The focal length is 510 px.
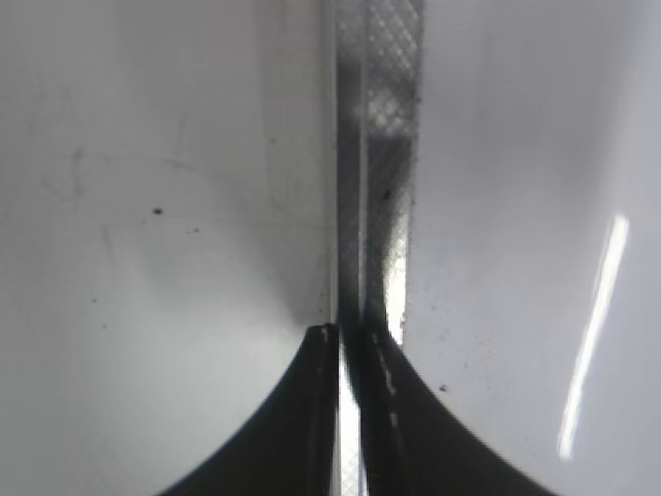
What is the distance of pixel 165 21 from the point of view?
0.092 m

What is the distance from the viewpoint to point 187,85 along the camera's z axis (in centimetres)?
9.7

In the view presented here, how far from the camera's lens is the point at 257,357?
0.124 m

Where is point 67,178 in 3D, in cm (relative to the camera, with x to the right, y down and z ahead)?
(-5.3, -1.1, 10.3)

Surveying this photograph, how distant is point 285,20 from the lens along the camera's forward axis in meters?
0.092

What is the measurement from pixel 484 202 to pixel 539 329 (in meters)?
0.039

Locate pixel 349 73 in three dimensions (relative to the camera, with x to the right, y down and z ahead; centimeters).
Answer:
(0.4, -3.0, 9.7)

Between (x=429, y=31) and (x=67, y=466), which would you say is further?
(x=67, y=466)

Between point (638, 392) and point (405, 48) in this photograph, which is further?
point (638, 392)

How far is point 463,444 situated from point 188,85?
0.078 metres

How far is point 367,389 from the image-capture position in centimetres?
9.7

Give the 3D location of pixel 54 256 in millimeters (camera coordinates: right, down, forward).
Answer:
(-59, 5, 109)

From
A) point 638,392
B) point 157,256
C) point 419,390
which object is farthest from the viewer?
point 638,392

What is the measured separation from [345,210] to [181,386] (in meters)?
0.060

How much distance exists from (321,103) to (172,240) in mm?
43

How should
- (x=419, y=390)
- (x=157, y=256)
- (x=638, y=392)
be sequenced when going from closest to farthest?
(x=419, y=390) < (x=157, y=256) < (x=638, y=392)

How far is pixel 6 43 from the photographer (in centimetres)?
9.1

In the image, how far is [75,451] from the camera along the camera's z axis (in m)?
0.132

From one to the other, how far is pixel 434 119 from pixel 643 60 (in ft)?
0.138

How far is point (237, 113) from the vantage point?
9.9 cm

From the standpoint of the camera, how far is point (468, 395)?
0.132 metres

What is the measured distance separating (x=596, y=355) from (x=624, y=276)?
0.023m
